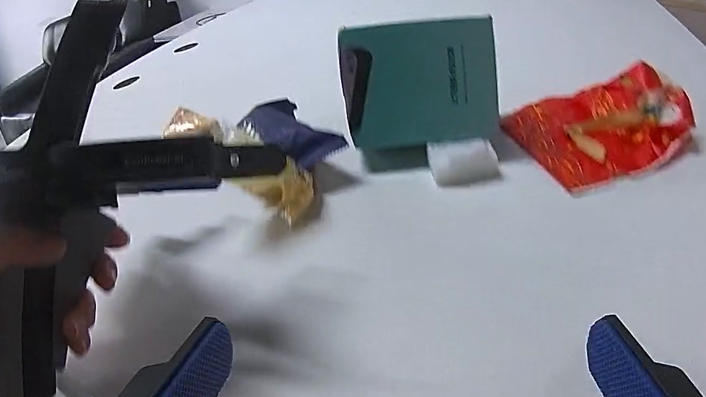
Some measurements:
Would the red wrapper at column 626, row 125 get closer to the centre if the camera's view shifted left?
No.
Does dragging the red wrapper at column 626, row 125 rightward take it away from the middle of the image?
Yes.
